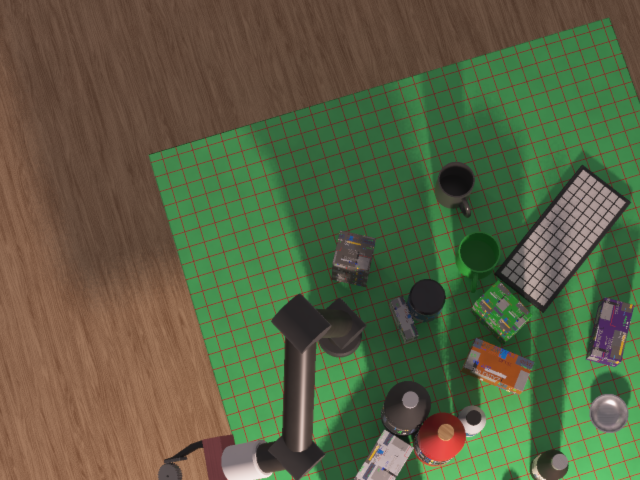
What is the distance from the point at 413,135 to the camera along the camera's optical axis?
11.857 feet

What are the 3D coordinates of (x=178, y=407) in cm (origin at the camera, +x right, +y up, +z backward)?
(-34.9, -41.3, -419.9)

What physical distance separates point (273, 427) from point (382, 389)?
0.24 metres

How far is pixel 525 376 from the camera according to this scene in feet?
11.28

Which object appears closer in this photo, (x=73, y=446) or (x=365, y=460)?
(x=365, y=460)

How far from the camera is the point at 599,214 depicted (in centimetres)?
356.8

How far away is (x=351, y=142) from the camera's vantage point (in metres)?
3.61

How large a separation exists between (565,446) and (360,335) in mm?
477

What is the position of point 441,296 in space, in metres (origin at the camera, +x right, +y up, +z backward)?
(0.245, -0.114, -3.435)

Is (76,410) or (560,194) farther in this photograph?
(76,410)

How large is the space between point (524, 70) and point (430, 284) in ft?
1.77

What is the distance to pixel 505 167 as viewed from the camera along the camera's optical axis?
360.1 centimetres

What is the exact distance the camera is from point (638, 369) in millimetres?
3518

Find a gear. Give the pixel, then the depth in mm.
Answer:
(170, 472), 3170 mm

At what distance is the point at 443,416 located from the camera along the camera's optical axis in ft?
10.65

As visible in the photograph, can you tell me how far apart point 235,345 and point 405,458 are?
42.5 cm

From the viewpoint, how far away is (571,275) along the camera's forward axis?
11.620ft

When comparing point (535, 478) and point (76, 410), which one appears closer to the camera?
point (535, 478)
